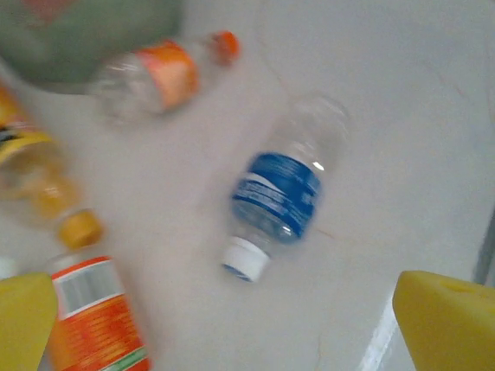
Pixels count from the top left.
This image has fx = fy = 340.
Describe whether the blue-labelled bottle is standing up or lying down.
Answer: lying on its side
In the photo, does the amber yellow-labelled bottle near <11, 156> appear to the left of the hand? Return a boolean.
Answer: true
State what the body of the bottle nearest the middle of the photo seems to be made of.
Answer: It seems to be made of clear plastic.
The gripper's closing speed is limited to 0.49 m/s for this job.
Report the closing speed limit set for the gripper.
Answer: The gripper's closing speed limit is 0.49 m/s.
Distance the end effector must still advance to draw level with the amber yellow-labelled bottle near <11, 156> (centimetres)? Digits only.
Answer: 15.0
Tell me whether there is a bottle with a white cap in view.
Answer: Yes, a bottle with a white cap is in view.
